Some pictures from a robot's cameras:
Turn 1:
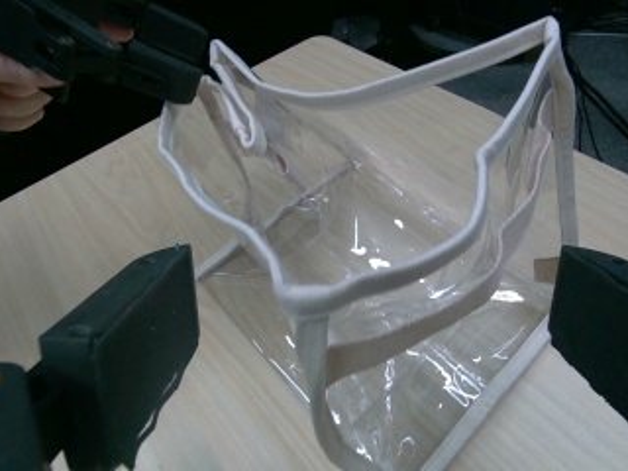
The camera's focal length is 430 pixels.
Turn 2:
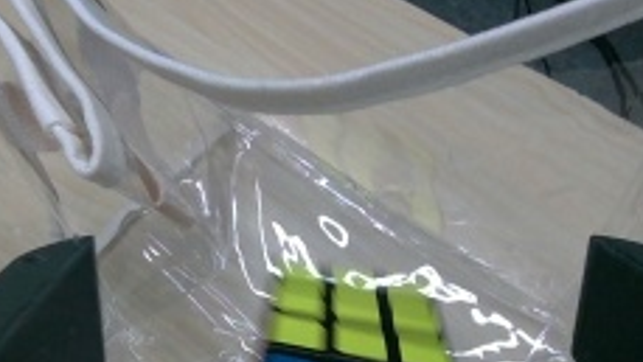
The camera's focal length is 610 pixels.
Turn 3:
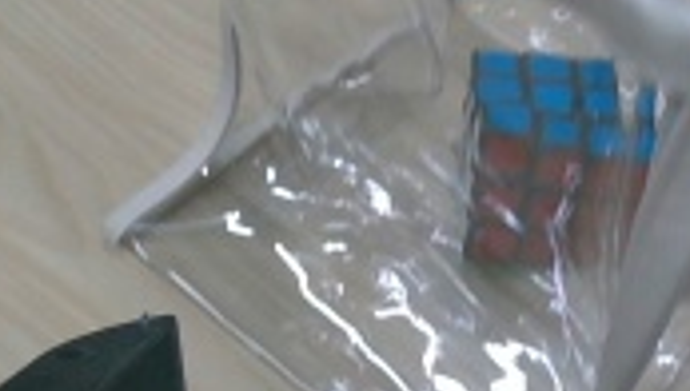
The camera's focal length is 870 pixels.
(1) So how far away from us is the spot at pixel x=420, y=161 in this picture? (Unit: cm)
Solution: About 36.7 centimetres.
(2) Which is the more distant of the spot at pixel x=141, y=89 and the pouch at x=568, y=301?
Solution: The spot at pixel x=141, y=89.
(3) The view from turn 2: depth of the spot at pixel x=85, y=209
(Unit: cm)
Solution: About 32.8 centimetres.
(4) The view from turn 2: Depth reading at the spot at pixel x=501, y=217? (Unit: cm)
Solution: About 34.1 centimetres.
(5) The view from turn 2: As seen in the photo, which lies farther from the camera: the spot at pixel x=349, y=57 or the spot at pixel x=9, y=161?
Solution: The spot at pixel x=349, y=57.
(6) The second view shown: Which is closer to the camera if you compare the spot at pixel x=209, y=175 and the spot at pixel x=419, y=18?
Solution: The spot at pixel x=209, y=175.
